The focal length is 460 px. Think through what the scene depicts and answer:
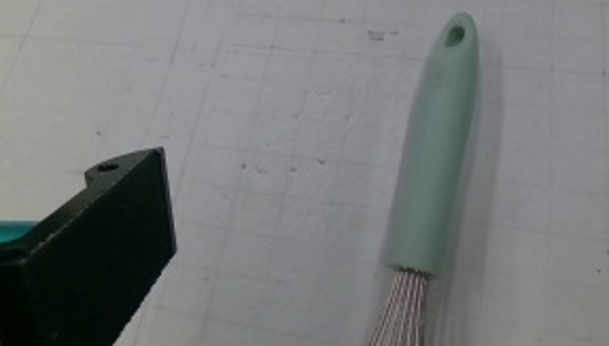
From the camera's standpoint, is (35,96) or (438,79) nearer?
(438,79)

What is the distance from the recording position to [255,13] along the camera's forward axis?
0.255 metres

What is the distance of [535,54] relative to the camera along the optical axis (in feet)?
0.699

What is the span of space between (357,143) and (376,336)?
0.087m

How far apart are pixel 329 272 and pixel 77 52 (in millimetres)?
195

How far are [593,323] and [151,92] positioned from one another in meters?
0.236

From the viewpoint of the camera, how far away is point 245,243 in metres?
0.219

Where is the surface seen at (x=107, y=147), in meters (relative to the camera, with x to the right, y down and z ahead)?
(-0.103, -0.014, 0.251)

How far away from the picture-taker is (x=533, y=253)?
18.9 cm

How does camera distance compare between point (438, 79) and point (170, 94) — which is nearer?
point (438, 79)

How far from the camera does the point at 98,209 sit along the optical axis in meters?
0.073

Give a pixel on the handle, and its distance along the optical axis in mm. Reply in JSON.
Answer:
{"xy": [431, 238], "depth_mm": 176}

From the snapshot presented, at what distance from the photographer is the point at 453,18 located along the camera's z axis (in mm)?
212

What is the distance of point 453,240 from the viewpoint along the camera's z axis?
198 mm

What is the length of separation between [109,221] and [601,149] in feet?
0.665

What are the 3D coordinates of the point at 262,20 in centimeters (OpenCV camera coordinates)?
(-2.3, -8.5, 25.3)

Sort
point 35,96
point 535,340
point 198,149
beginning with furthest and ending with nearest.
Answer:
point 35,96
point 198,149
point 535,340

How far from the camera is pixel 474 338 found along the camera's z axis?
0.610 feet
